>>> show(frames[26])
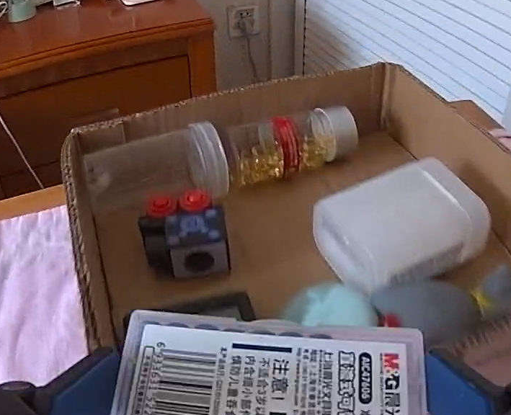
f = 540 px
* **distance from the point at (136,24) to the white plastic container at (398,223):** 713 mm
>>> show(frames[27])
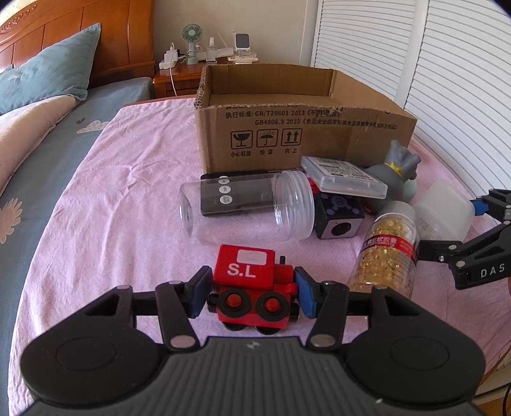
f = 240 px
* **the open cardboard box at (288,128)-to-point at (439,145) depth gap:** 249 mm
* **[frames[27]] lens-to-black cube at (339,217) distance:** 175 mm
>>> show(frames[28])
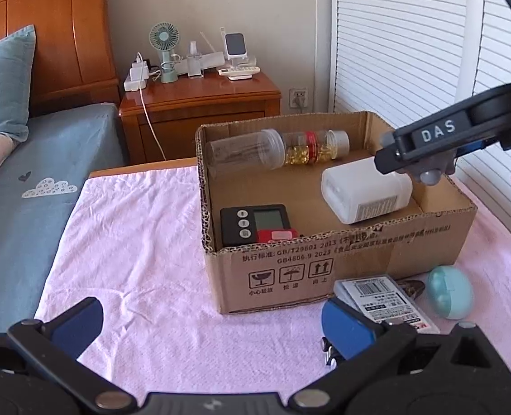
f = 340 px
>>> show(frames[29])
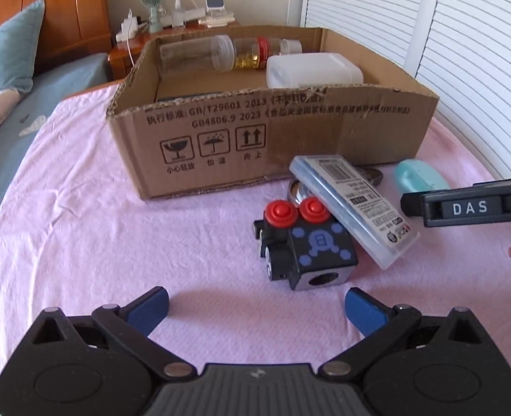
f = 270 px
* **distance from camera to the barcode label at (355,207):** 148 mm
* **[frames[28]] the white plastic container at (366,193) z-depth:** 329 mm
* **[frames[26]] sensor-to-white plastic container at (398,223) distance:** 279 mm
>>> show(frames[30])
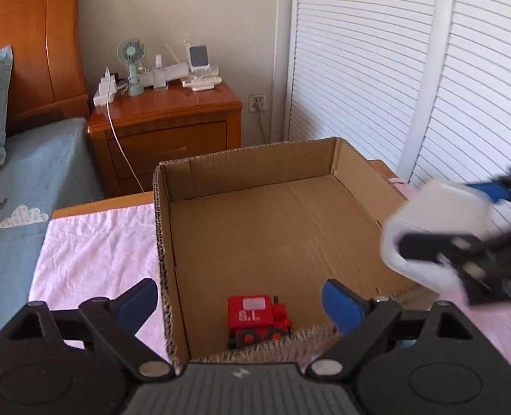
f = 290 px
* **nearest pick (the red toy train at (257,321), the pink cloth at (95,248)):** the red toy train
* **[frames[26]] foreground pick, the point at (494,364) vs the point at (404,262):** the point at (494,364)
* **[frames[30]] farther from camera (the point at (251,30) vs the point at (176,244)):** the point at (251,30)
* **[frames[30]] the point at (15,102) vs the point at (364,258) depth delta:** 412 mm
